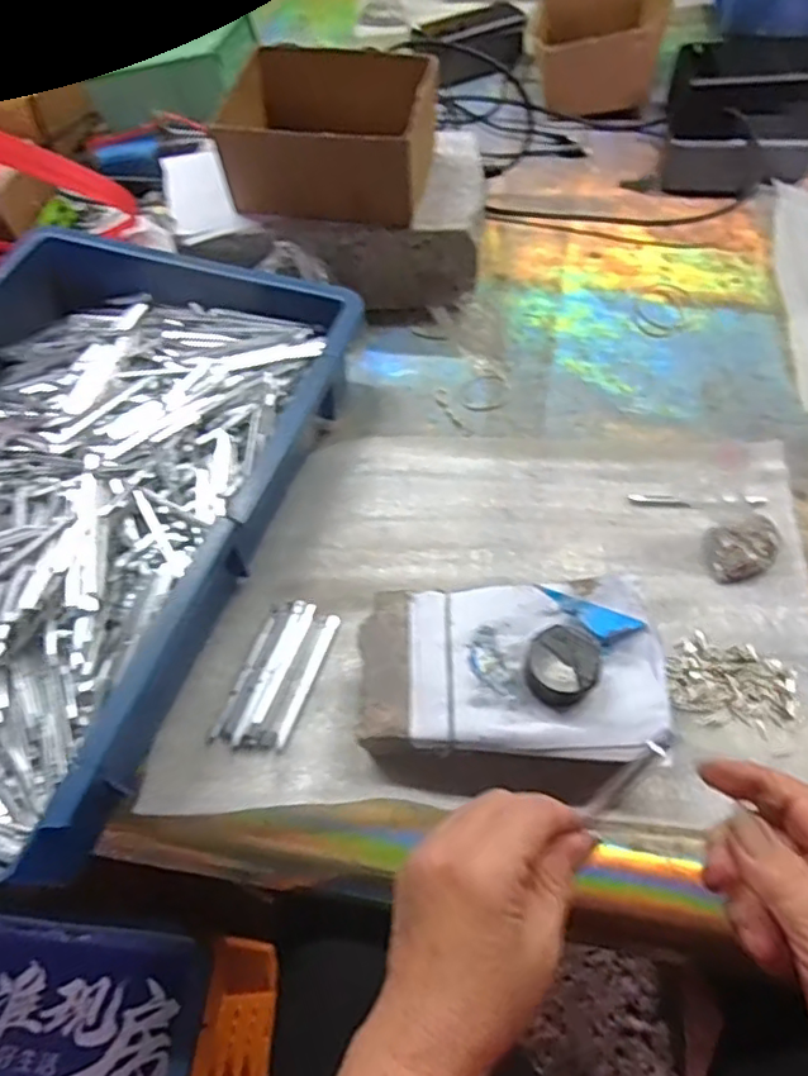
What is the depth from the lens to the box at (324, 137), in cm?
55.4
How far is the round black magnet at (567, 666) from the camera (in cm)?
38.2
